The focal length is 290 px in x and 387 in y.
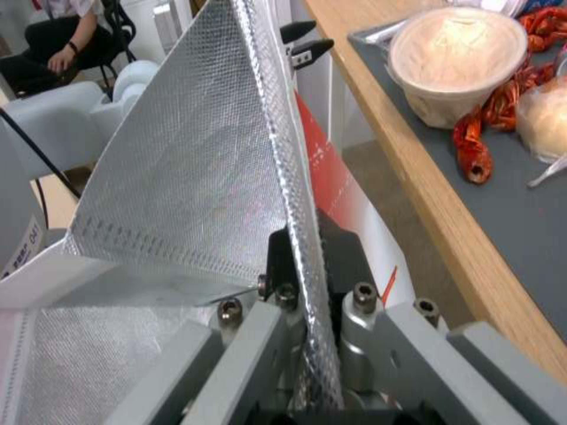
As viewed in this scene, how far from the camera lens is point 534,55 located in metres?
0.444

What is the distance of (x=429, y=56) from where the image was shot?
1.355 ft

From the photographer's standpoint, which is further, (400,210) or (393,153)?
(400,210)

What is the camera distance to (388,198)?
1.370 meters

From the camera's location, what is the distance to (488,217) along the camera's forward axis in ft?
0.925

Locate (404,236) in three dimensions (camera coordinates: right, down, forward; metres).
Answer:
(0.509, 0.071, 1.228)

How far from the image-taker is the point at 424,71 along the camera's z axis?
0.397 metres

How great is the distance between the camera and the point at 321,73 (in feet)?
4.598

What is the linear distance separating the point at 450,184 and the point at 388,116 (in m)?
0.134

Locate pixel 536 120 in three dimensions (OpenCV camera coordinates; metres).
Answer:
(0.276, -0.078, 0.312)

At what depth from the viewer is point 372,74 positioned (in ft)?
1.629

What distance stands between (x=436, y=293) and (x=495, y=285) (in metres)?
0.923

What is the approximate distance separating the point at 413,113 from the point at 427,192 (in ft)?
0.436

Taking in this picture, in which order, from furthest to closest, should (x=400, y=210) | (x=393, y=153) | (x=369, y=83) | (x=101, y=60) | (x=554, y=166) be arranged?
1. (x=101, y=60)
2. (x=400, y=210)
3. (x=369, y=83)
4. (x=393, y=153)
5. (x=554, y=166)

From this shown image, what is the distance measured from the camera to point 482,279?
9.68 inches

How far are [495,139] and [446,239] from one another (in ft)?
0.480

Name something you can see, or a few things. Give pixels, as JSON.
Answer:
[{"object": "bag", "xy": [283, 148]}]

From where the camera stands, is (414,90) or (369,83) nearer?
(414,90)
